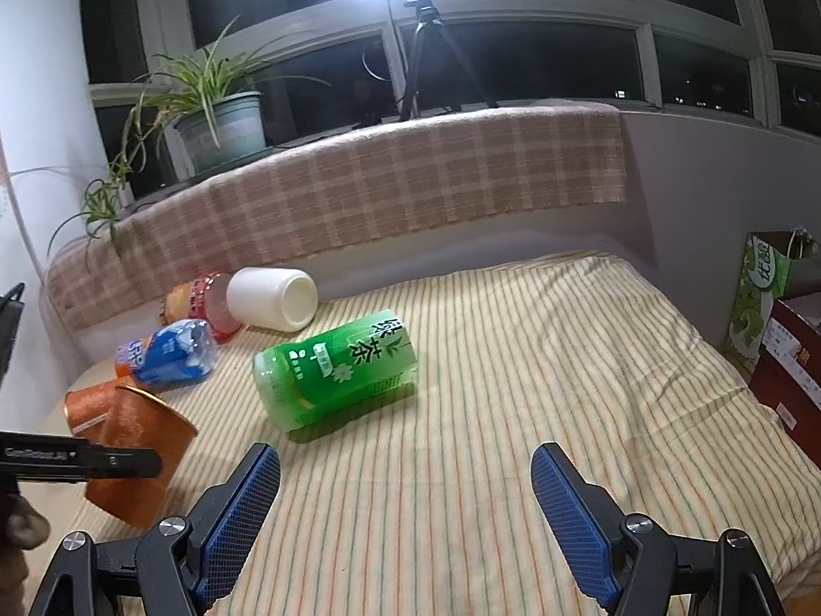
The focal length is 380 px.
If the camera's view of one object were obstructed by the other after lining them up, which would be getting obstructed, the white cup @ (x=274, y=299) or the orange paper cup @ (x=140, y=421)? the white cup
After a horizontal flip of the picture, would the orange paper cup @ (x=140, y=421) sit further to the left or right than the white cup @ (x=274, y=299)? right
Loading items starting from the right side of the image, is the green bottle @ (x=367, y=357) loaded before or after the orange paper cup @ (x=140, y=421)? before
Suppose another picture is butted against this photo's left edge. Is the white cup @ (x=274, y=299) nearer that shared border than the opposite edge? yes
